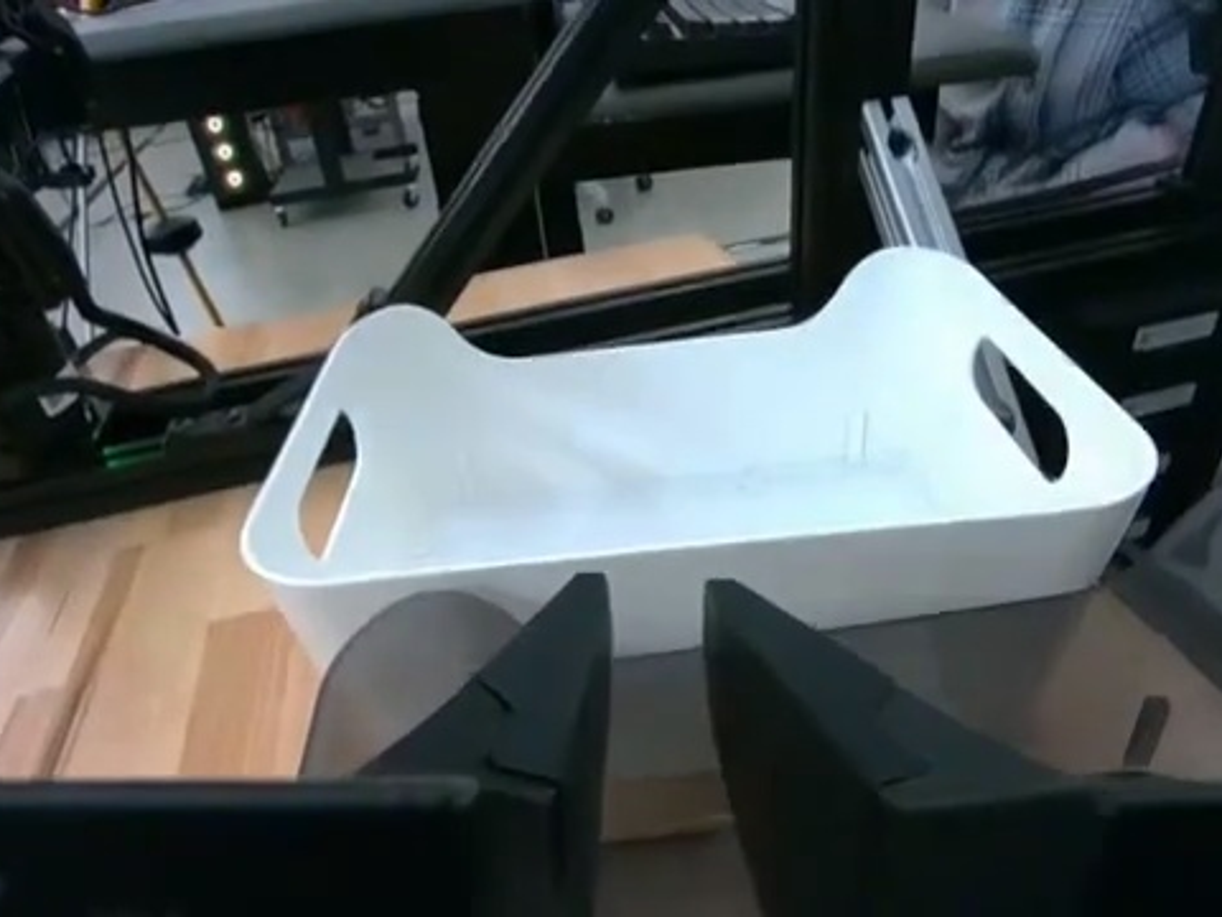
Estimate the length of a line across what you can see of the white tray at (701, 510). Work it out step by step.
Physical size ≈ 19.5 cm
Edge pixels: (251, 511), (1126, 410)
Size in pixels = √((1126 − 251)² + (511 − 410)²) = 881 px
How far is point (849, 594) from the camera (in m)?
0.165
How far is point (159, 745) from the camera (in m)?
0.237
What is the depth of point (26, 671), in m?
0.268
